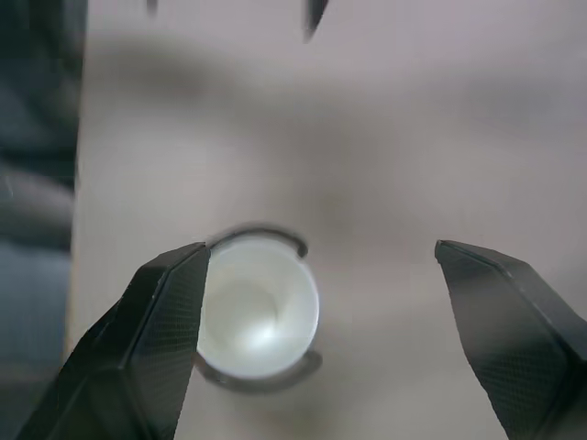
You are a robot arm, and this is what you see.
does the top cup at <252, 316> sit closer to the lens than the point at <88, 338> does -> no
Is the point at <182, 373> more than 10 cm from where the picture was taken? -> no
